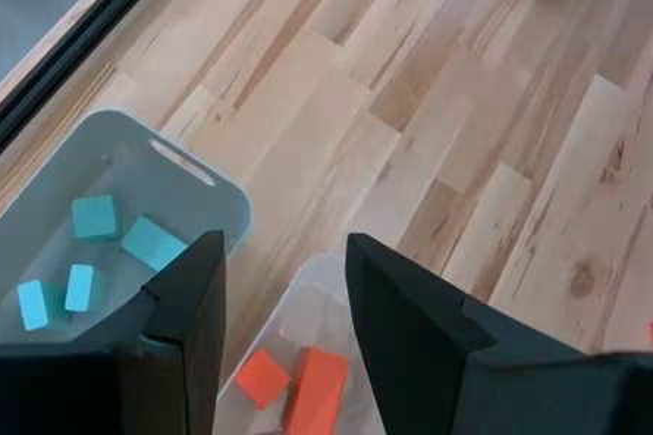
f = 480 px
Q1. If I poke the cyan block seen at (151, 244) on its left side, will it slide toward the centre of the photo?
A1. yes

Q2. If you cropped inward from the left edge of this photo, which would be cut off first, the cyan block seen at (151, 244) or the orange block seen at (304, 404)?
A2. the cyan block

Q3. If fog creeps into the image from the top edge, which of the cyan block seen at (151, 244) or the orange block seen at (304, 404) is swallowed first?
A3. the cyan block

